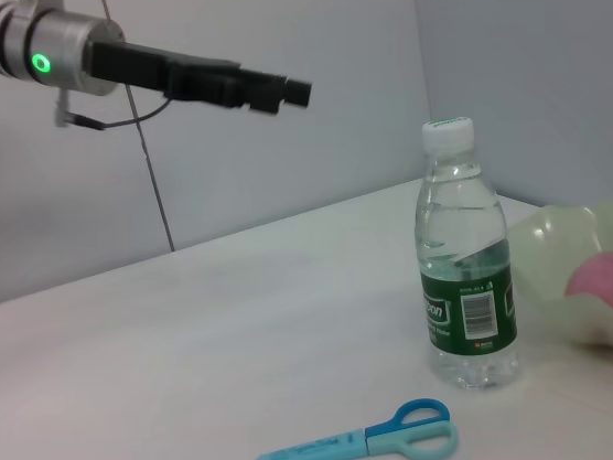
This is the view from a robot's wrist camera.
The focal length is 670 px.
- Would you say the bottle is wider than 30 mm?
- yes
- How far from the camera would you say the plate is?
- 567 mm
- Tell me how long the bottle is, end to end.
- 180 mm
